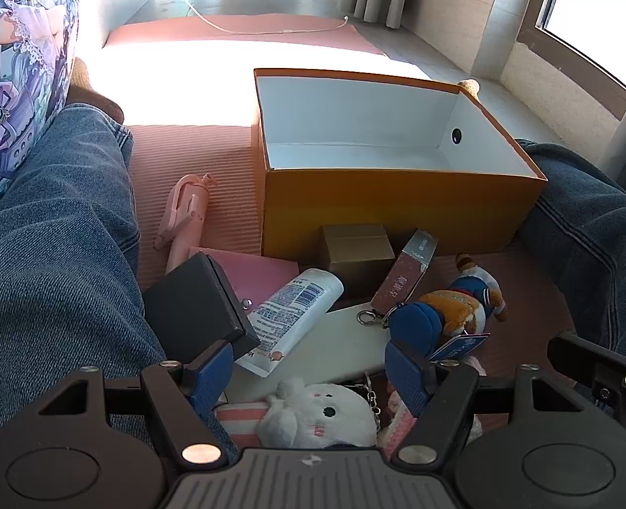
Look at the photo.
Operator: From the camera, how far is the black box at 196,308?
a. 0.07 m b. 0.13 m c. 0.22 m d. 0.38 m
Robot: c
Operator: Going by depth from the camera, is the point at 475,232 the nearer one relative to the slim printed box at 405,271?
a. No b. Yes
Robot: a
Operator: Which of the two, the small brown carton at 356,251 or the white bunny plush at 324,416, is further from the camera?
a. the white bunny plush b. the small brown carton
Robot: b
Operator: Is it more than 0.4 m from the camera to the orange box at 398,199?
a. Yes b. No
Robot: b
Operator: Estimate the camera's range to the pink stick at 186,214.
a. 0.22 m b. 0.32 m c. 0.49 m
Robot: b
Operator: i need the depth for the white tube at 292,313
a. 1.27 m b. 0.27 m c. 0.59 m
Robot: b
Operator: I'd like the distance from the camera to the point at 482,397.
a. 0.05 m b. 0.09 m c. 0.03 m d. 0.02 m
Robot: b
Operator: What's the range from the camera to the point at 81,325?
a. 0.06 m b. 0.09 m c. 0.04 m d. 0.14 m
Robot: d
